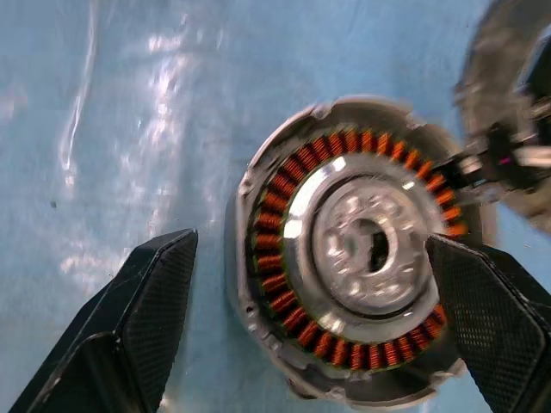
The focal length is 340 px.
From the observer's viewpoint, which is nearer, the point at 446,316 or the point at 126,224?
the point at 446,316

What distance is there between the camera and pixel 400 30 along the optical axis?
0.584ft

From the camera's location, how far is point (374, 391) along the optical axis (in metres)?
0.103

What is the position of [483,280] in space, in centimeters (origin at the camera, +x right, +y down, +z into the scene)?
(4.7, 1.6, 7.4)

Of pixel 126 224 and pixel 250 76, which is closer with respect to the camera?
pixel 126 224

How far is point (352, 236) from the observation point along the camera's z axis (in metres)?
0.103

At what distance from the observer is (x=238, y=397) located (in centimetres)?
11.3

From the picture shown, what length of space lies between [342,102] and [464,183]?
5.1cm

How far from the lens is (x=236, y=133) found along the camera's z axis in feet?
0.438

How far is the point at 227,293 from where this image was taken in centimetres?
11.8

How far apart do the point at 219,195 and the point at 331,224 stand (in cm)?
4.5

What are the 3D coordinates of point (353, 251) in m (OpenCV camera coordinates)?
(0.025, 0.013, 0.102)

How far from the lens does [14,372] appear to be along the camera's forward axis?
95 mm

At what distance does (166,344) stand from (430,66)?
18.3 centimetres

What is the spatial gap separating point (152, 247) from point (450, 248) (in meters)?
0.075

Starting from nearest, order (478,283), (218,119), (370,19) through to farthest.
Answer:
(478,283) → (218,119) → (370,19)

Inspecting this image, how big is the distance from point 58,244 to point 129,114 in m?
0.050

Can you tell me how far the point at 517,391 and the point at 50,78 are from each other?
0.153 m

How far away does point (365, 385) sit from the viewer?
103mm

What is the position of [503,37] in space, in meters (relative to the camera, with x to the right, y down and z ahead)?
(0.069, -0.051, 0.100)

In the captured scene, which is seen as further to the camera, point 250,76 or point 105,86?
point 250,76

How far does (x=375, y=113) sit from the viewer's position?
0.120 meters

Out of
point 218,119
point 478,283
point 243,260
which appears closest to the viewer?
point 478,283
